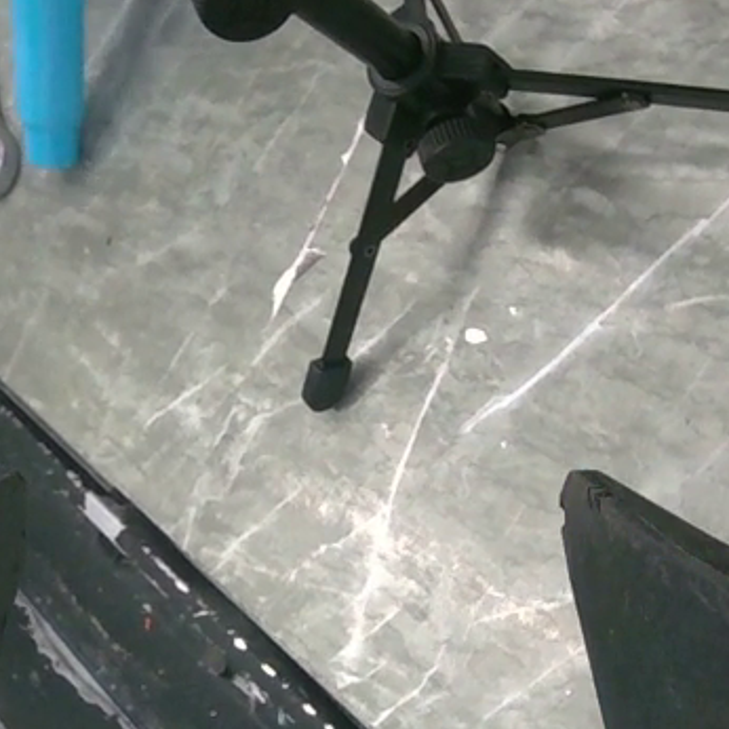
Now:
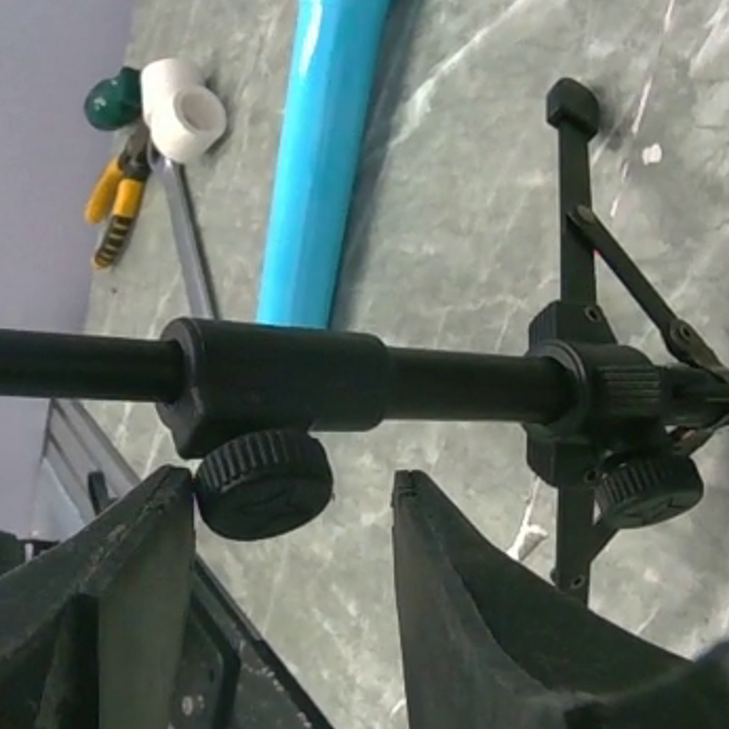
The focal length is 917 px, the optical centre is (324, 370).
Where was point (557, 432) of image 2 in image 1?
[401, 88]
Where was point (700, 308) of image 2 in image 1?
hidden
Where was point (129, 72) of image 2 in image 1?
out of view
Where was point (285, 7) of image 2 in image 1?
out of view
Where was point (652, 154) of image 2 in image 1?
out of view
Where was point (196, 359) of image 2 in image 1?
out of view
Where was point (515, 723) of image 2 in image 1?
on the gripper
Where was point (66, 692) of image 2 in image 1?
on the gripper
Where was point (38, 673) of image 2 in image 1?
on the gripper
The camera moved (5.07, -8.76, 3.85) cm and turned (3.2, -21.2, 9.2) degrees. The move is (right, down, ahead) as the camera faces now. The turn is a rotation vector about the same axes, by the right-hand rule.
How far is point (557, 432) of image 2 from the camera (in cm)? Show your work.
Match in image 1: (401, 88)
Lens distortion: small
Corrected for the turn = (401, 88) rotated by (-3.2, 21.2, -9.2) degrees = (716, 81)
Shift in y = 81 - 432 = -351 px
Pixels from centre = 81 - 370 = -289 px
Depth = (focal length · move down - pixels from centre · move ahead) / shift = (917 · (-8.76) - (-289) · 3.85) / (-351) = (-8032.92 - (-1112.65)) / (-351) = -6920.27 / (-351) = 19.7 cm
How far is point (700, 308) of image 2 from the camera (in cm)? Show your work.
Match in image 1: hidden, so can't triangulate
Estimated depth ≈ 24.8 cm
